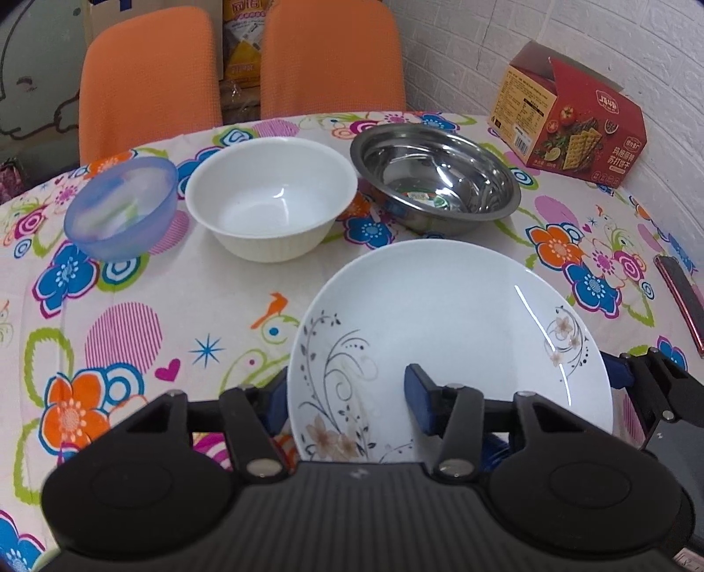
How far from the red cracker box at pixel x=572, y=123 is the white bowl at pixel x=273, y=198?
I get 37.7 cm.
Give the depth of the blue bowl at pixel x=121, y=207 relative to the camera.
23.5 cm from the camera.
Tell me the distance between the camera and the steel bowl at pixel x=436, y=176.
28.4 cm.
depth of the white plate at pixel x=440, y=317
About 18.4 cm.
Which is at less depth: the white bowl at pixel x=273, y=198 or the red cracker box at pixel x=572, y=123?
Looks like the white bowl.
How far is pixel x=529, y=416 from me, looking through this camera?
That's 7.8 cm.
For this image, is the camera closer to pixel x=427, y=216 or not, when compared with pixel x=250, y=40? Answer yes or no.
Yes
